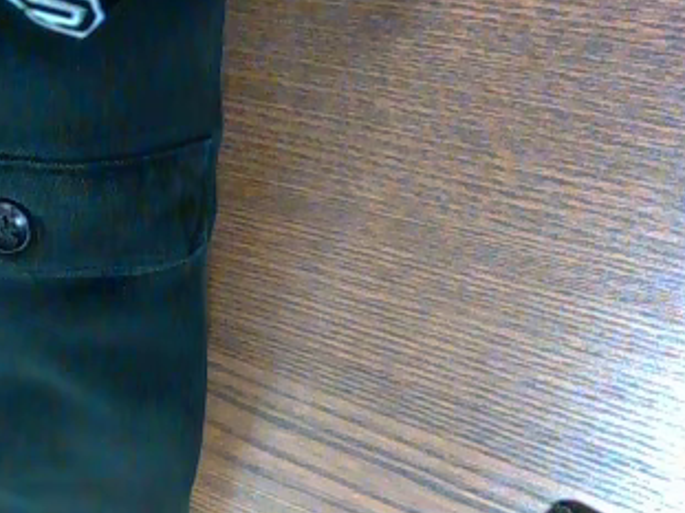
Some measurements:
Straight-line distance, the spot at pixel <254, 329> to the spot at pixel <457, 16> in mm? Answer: 95
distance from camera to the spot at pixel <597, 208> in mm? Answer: 163
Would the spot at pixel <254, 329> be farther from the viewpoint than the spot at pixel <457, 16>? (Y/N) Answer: Y
